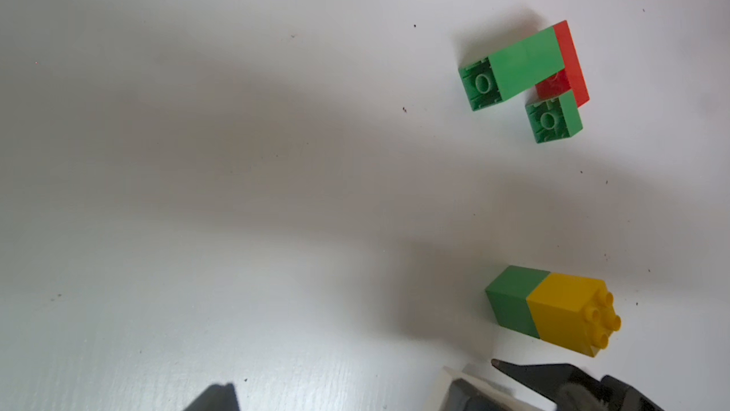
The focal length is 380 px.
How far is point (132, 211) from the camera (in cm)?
17.5
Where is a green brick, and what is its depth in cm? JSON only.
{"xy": [510, 290], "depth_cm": 26.7}
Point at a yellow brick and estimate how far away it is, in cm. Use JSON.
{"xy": [575, 316], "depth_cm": 22.5}
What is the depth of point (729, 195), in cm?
51.0
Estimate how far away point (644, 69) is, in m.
0.416
